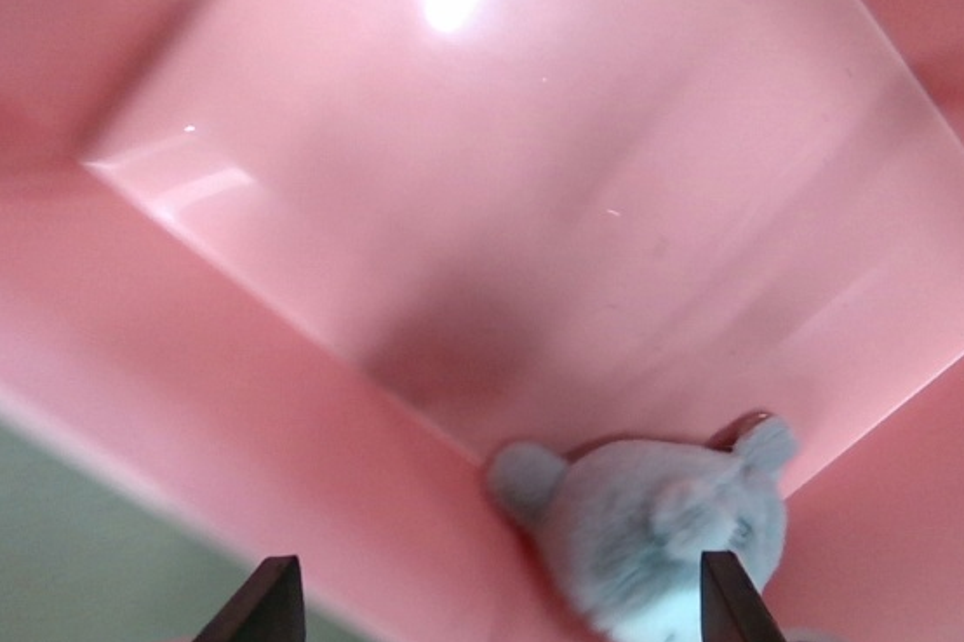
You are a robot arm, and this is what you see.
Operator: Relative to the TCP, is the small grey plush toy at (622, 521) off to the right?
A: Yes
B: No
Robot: A
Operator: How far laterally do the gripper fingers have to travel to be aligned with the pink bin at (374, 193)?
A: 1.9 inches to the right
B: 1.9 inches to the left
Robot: B
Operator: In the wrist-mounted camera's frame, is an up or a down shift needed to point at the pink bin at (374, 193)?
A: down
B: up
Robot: B
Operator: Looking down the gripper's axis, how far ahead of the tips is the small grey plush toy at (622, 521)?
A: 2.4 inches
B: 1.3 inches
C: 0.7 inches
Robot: A
